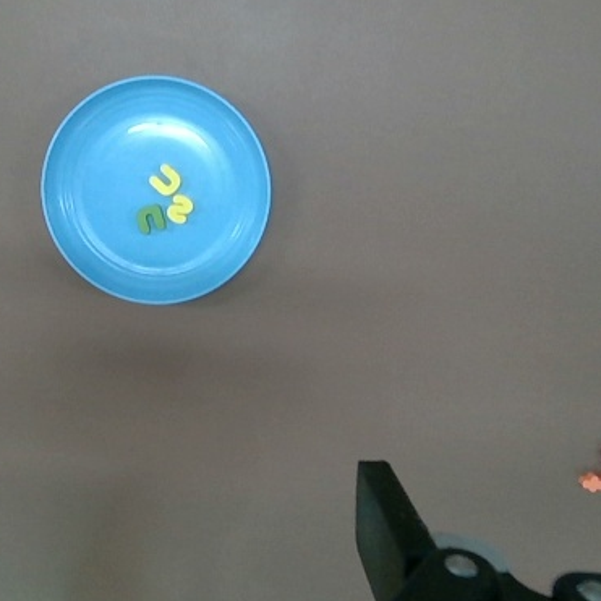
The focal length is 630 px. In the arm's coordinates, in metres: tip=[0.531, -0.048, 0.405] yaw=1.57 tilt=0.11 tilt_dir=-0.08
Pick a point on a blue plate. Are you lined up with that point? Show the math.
Blue plate: at (217, 132)
Spot straight below the gripper: (206, 216)
Gap right in the picture ≈ 0.011 m
Gap up in the picture ≈ 0.074 m
Picture right, in the arm's axes = (cos(yaw), sin(yaw)) = (cos(1.57), sin(1.57)) = (0.001, 1.000)
Picture up, in the arm's axes = (-sin(yaw), cos(yaw)) = (-1.000, 0.001)
Move = gap right * picture right + gap up * picture up = 0.011 * (0.001, 1.000) + 0.074 * (-1.000, 0.001) = (-0.074, 0.011) m
Target = tip + move = (0.531, -0.048) + (-0.074, 0.011) = (0.457, -0.037) m
Length of the move = sqrt((-0.074)^2 + 0.011^2) = 0.075 m
Lined up (within 0.02 m)? 0.075 >= 0.02, so no
